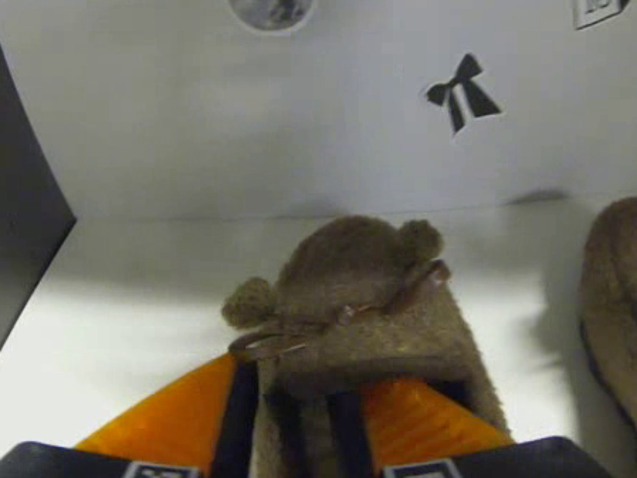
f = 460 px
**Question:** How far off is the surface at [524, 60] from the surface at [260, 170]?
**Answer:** Around 0.161 m

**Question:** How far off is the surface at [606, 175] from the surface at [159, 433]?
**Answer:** Around 0.300 m

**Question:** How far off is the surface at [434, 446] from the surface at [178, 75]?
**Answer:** Around 0.209 m

